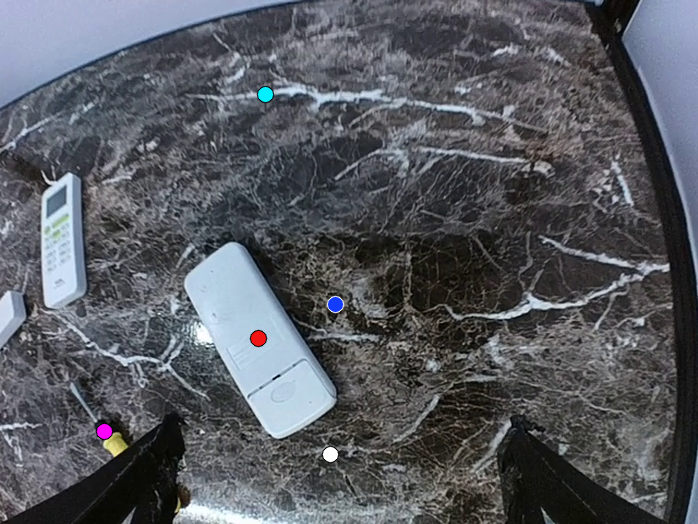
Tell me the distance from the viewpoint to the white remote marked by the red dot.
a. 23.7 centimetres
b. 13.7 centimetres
a
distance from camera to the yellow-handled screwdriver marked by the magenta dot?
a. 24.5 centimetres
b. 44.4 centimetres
a
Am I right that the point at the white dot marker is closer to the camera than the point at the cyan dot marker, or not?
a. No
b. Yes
b
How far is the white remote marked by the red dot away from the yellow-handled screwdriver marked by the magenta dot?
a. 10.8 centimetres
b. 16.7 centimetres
b
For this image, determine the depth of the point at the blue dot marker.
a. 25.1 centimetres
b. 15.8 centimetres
a
